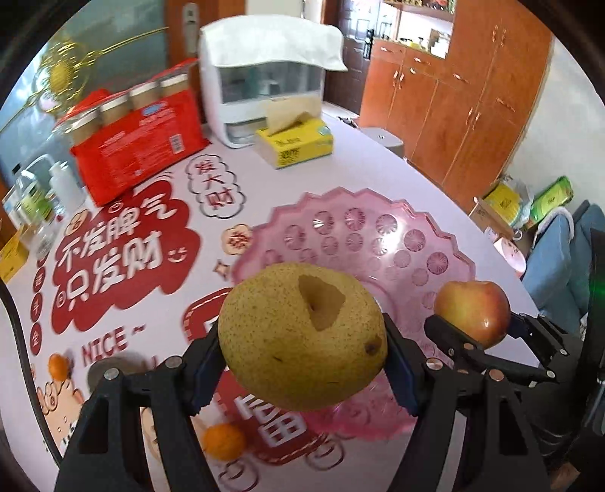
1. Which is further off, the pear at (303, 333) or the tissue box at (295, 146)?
tissue box
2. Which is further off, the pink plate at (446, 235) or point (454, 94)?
point (454, 94)
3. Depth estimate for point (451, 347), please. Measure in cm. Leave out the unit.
11.2
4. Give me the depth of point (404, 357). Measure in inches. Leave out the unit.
2.8
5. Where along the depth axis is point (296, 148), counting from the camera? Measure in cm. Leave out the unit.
39.7
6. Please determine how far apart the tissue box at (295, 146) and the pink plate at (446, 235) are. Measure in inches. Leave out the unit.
11.6
